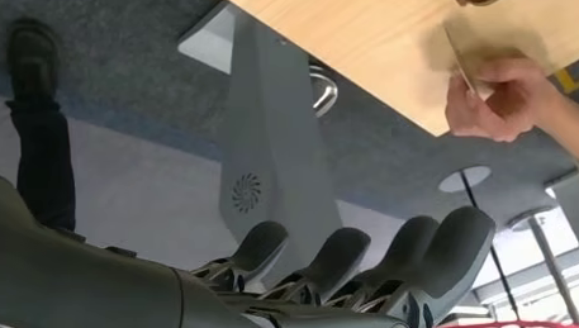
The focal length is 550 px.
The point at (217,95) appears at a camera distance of 178.5cm.
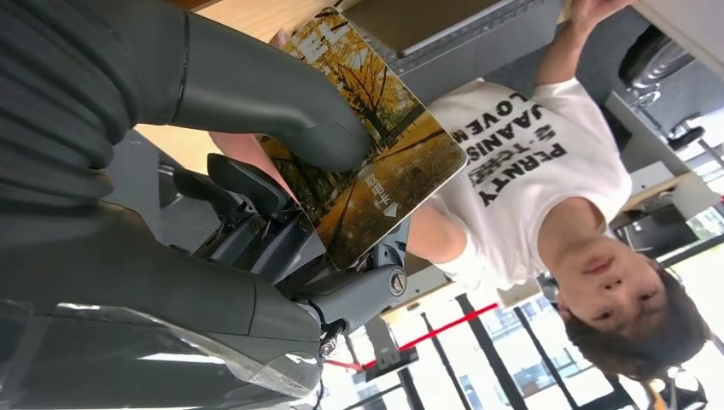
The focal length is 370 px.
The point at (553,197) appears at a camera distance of 65.5cm.
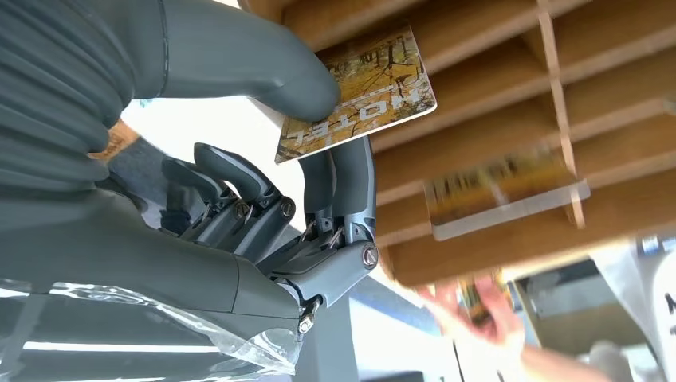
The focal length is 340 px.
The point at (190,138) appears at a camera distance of 23.5cm.
